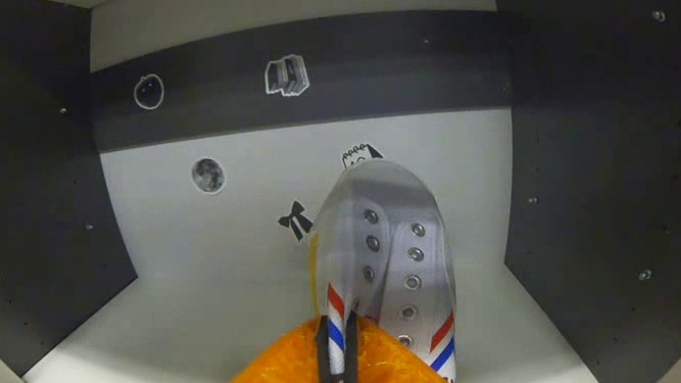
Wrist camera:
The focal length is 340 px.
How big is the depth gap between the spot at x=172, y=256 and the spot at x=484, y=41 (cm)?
8.2
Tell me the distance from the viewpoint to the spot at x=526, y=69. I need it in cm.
24.4
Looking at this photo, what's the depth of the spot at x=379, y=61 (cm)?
29.2
